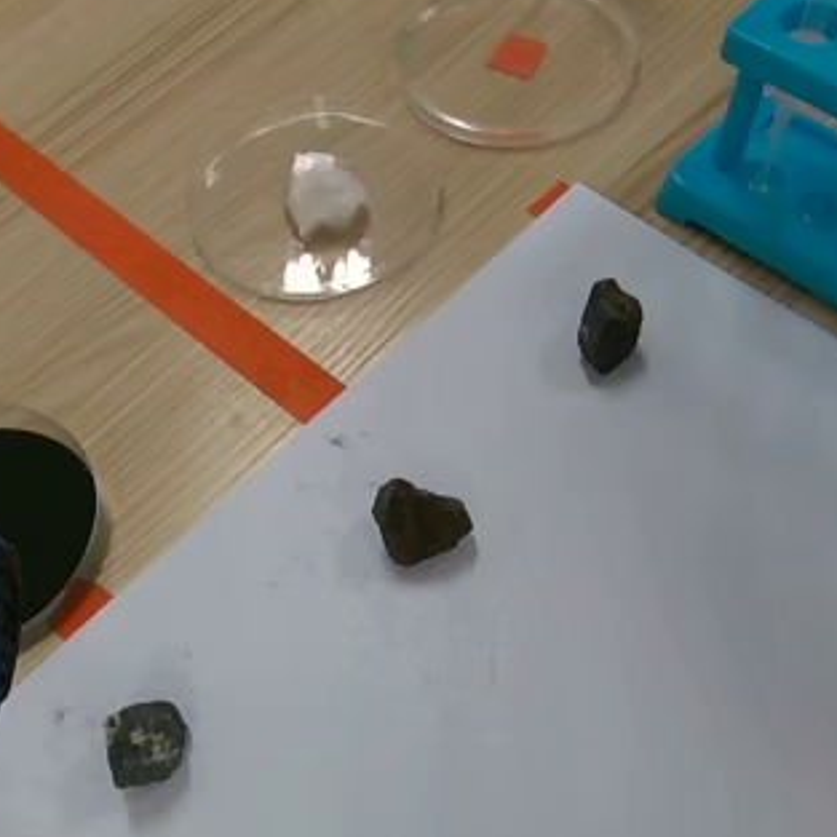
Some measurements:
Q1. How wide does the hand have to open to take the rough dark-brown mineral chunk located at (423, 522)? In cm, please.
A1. 2.4 centimetres

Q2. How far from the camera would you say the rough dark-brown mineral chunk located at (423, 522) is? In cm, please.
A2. 30.0 centimetres

